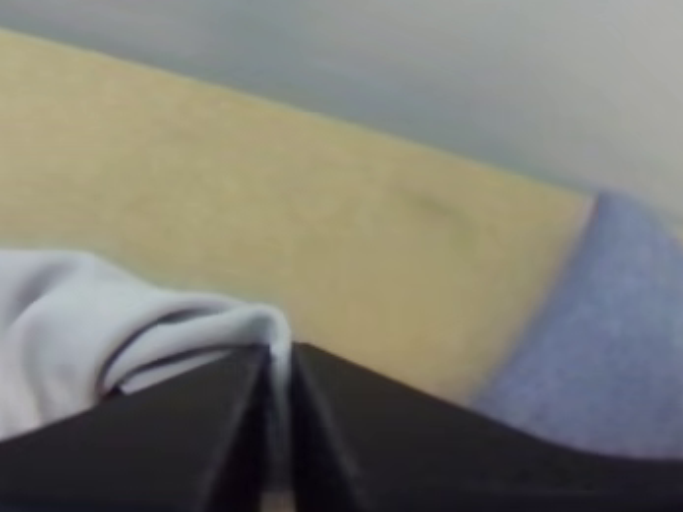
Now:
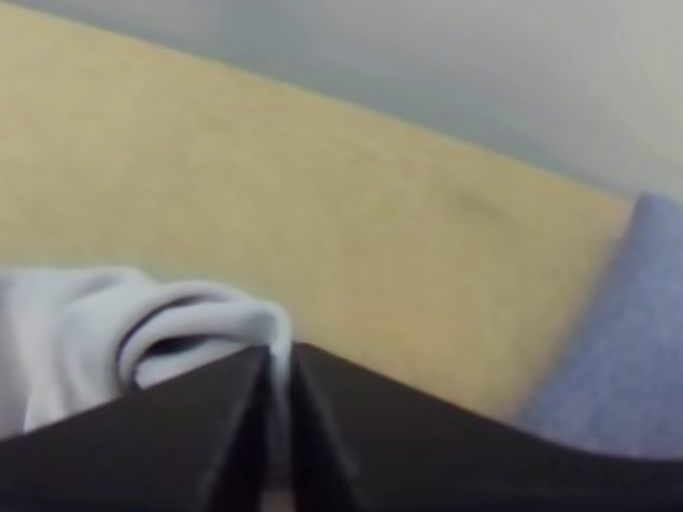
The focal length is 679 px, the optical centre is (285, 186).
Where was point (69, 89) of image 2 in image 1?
[42, 105]
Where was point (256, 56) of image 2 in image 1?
[228, 67]
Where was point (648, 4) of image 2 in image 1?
[610, 6]
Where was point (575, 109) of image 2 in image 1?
[542, 111]
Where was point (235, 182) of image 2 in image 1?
[198, 189]
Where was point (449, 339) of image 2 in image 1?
[404, 335]
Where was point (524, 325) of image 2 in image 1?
[479, 321]
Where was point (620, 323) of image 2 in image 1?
[570, 317]
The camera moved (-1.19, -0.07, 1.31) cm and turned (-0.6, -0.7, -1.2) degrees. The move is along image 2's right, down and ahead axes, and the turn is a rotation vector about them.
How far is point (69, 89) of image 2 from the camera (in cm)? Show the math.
Match in image 1: (42, 105)
Lens distortion: too large to triangulate
Depth by eye ≈ 25.2 cm
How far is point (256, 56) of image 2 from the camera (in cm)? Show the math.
Match in image 1: (228, 67)
Lens distortion: small
With the camera's turn undone = (228, 67) rotated by (0.6, 0.7, 1.2) degrees = (239, 59)
Parallax in x = 239 − 256 = -17 px
Pixels from centre = 239 − 285 = -46 px
Depth = (focal length × move right − pixels from centre × move ahead) / parallax = (679 × (-1.19) − (-46) × 1.31) / (-17) = (-808.01 − (-60.26)) / (-17) = -747.75 / (-17) = 44.0 cm
